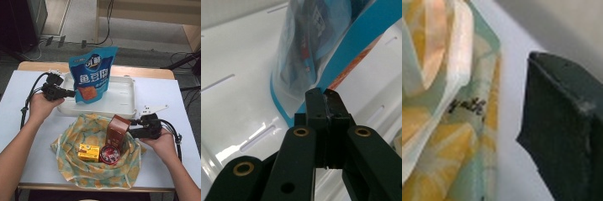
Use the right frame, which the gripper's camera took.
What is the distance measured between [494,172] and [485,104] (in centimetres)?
2.3

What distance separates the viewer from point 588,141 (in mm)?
80

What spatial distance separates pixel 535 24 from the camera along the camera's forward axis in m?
0.176

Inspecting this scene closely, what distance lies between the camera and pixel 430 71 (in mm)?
124

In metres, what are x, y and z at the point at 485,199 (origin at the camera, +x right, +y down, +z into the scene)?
(-0.006, 0.029, 0.127)

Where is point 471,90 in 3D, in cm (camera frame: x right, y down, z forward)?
(-1.1, -0.3, 14.5)

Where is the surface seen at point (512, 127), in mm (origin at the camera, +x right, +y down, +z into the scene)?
(3, 10, 155)

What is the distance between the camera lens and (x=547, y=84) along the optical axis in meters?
0.091

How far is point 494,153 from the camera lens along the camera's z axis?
144 mm

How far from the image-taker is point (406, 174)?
103 millimetres

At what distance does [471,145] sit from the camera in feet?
0.403

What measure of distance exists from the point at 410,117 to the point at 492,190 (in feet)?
0.121

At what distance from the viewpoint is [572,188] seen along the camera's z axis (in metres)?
0.086

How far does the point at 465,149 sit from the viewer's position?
121mm
